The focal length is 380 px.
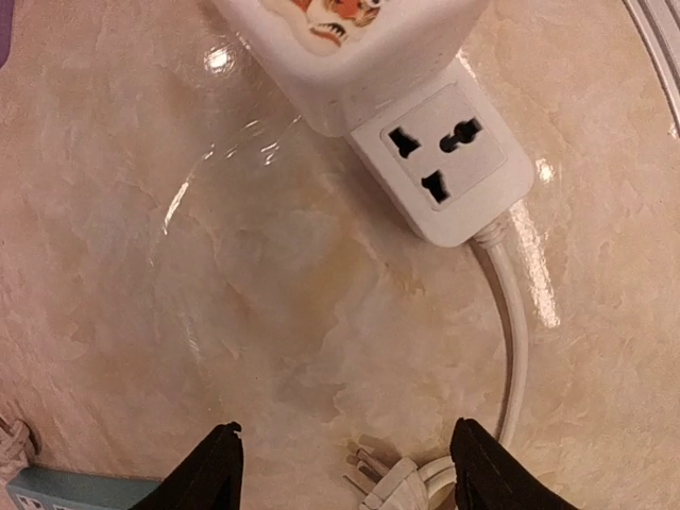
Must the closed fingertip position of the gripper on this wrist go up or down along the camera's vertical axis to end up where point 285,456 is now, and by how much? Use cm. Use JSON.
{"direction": "down", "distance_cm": 5.3}

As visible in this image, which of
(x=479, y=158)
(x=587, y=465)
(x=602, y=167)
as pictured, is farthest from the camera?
(x=587, y=465)

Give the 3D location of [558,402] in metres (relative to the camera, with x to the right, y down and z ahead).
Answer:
(0.114, 0.077, 0.164)

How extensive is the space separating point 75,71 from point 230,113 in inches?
4.06

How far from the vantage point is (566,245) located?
15.4cm

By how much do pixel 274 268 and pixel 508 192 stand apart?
100 mm

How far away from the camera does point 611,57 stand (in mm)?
139

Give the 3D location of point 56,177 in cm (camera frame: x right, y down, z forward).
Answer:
(-15.4, -4.2, 16.0)

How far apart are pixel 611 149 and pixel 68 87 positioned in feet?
0.94

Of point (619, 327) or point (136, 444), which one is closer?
point (619, 327)

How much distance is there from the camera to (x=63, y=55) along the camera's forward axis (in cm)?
15.1

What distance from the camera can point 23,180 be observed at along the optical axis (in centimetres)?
16.1

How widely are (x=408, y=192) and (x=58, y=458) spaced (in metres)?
0.29

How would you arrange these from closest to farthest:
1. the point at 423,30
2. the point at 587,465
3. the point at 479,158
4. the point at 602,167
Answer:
the point at 423,30, the point at 479,158, the point at 602,167, the point at 587,465

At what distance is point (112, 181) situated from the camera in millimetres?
159

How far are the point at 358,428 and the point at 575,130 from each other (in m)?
0.18

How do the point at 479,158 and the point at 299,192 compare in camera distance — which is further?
the point at 299,192

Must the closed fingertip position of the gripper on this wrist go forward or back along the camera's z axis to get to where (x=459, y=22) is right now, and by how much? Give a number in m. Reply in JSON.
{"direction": "back", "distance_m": 0.021}

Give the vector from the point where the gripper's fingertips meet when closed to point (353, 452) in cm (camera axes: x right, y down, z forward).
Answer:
(0.5, 4.8, 7.8)

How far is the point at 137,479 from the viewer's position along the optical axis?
183 millimetres

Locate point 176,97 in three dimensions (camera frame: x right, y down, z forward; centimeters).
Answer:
(-7.6, -7.4, 15.3)

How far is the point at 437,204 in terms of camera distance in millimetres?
125

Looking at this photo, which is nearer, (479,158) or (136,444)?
(479,158)

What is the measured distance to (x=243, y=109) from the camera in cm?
15.2

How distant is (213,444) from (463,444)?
0.06 metres

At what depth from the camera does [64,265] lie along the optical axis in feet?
0.55

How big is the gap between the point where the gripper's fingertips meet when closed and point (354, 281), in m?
0.08
